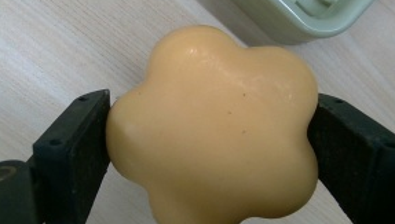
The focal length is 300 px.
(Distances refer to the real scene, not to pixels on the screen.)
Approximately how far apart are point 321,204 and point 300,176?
0.121m

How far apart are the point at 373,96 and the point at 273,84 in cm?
13.0

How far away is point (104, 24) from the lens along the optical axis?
0.510 ft

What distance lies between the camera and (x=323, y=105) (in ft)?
0.290

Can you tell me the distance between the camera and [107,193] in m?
0.171

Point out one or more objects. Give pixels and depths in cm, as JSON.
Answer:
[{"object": "orange flower-shaped soap bar", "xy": [215, 134], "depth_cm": 7.9}]

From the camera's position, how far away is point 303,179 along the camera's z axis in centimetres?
8.3

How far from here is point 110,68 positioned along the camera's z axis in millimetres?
160

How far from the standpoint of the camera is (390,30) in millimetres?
176

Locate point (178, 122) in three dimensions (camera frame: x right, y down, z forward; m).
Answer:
(-0.005, 0.003, 0.079)

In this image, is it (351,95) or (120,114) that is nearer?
(120,114)

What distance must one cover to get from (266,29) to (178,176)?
0.363ft

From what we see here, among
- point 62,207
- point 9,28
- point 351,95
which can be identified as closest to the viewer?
point 62,207

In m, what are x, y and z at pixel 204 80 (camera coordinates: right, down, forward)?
(0.002, -0.008, 0.079)

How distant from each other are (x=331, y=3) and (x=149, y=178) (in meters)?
0.136

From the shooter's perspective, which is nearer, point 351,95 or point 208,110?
point 208,110

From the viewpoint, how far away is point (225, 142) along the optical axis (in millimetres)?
79

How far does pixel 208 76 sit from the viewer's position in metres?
0.079
